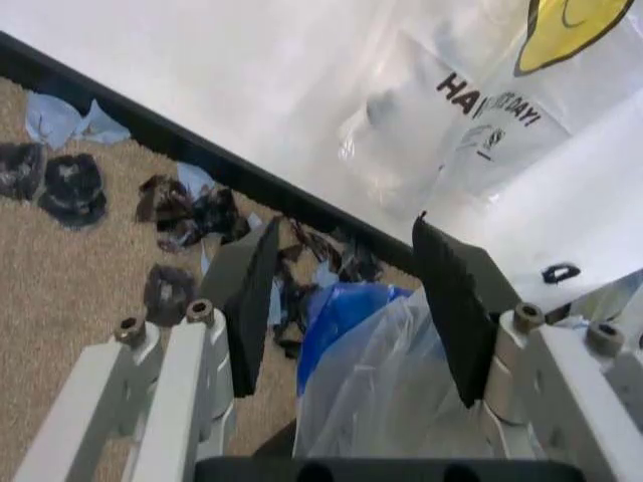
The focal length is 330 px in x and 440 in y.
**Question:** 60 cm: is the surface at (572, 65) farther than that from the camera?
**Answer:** No.

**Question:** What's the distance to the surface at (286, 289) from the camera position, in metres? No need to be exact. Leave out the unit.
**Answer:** 0.46

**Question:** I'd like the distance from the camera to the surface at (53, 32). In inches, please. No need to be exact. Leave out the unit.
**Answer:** 14

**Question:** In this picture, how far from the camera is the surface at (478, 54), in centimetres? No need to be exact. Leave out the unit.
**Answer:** 24

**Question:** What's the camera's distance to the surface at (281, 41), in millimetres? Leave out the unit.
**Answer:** 352

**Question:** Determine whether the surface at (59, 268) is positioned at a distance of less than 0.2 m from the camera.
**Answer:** No.

